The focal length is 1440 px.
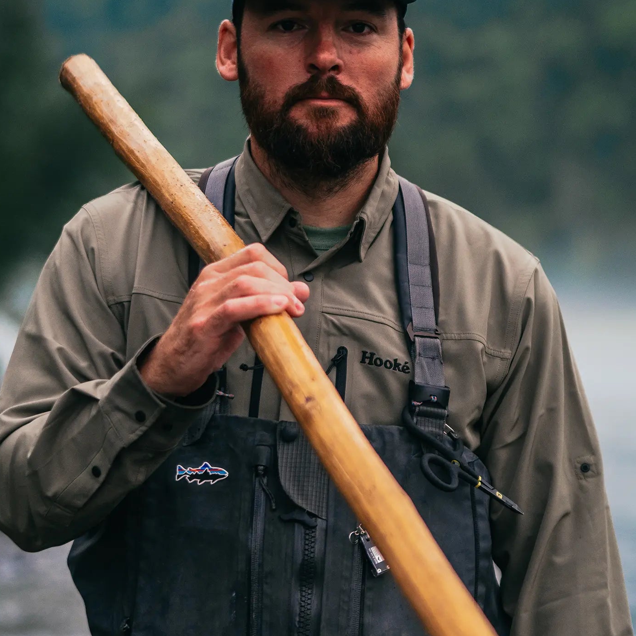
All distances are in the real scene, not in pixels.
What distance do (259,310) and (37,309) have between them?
0.52 metres

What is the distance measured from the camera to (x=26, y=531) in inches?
88.6

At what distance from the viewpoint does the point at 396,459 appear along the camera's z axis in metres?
2.31

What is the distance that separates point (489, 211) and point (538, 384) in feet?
210

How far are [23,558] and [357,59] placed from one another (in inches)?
453

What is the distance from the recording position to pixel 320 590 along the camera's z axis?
2.23 m

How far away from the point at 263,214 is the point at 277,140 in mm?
136

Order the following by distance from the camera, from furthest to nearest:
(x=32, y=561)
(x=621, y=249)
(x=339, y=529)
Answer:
1. (x=621, y=249)
2. (x=32, y=561)
3. (x=339, y=529)

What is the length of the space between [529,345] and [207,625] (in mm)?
717

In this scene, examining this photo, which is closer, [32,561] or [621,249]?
[32,561]

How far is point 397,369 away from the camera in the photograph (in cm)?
238

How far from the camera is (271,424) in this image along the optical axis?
90.4 inches

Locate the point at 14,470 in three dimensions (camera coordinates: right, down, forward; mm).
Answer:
(-476, 239, 2240)

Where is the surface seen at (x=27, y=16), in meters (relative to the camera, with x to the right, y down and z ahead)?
(-5.82, -6.03, 28.79)

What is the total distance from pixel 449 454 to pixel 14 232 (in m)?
26.4

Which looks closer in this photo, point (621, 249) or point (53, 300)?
point (53, 300)

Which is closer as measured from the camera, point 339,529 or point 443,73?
point 339,529

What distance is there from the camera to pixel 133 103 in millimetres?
28441

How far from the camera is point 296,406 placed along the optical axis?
2044 mm

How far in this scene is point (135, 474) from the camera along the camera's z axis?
221cm

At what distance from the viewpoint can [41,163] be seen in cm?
2821

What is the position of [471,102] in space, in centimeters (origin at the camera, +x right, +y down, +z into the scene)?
(777, -1094, 7322)

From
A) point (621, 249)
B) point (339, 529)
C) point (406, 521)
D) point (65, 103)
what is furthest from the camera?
point (621, 249)
